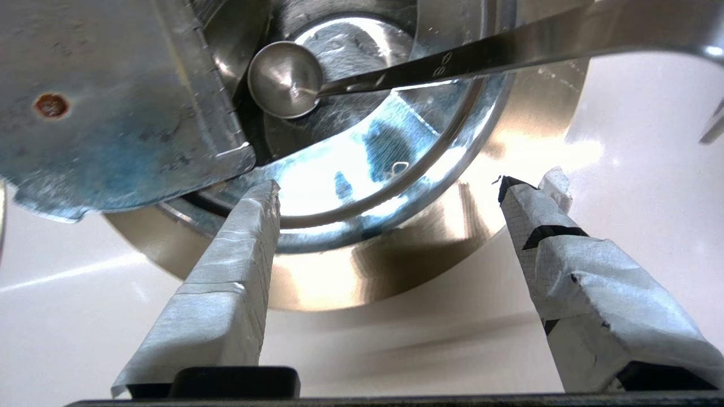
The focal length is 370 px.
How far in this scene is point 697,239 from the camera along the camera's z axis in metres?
0.161

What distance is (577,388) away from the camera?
0.248 feet

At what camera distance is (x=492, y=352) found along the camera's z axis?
179 mm

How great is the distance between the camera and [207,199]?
204mm

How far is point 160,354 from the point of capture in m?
0.064

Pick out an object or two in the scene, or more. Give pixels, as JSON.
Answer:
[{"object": "ladle handle", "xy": [481, 53]}]

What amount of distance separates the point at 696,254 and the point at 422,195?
0.125 metres

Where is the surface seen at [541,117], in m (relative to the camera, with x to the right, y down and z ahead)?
(0.081, -0.039, 0.165)

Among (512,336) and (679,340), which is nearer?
(679,340)

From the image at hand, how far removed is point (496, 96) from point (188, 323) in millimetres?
152

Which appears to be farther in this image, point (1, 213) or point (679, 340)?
point (1, 213)

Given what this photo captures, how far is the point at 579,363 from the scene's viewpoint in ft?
0.245

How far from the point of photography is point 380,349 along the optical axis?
18.7cm

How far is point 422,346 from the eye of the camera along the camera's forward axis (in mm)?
184

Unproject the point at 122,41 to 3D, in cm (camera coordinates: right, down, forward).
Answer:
(-12.7, -8.6, 19.0)

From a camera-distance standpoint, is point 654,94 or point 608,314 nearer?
point 608,314

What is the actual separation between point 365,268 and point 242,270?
4.20 inches

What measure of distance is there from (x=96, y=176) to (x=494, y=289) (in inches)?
8.22
